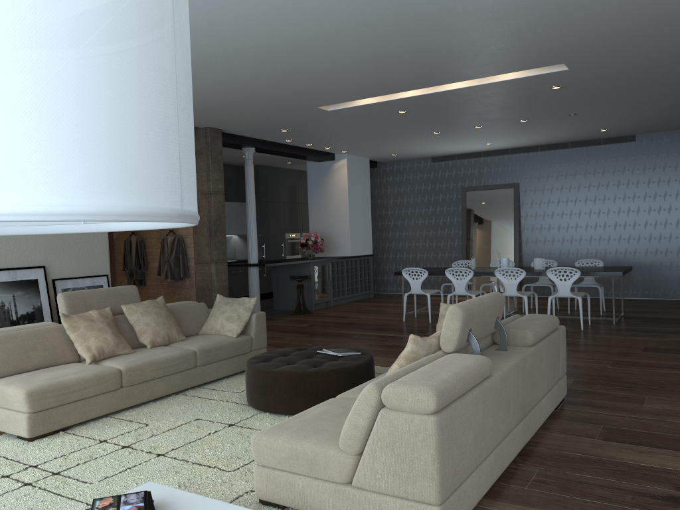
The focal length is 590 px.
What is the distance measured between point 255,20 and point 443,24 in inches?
58.7

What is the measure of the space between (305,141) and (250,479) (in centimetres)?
762

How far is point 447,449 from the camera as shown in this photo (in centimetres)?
246

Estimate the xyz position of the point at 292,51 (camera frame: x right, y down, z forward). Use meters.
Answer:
(-0.42, -1.81, 5.24)

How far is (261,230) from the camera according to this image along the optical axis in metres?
13.1

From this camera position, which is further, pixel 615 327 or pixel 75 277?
pixel 615 327

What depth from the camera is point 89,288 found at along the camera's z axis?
6804 millimetres

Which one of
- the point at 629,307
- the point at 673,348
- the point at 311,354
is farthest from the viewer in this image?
the point at 629,307

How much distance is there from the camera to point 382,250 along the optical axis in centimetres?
1354

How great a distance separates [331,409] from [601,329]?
18.5ft

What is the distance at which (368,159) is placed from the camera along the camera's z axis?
1259cm

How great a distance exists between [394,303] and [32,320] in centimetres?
679

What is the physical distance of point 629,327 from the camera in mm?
7754

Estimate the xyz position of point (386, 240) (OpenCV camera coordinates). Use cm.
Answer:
(107, -34, 1347)

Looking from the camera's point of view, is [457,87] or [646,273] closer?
[457,87]

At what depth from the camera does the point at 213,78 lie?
602cm

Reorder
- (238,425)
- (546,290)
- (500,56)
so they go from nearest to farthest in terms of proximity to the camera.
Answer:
(238,425) → (500,56) → (546,290)

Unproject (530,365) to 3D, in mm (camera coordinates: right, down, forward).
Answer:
(1177, 682, 3631)

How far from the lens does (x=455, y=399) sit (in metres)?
2.63

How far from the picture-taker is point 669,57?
5858 millimetres

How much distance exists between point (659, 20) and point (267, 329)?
20.4 feet

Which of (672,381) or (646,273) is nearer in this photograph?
(672,381)

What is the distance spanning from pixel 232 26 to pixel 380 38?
4.09 feet
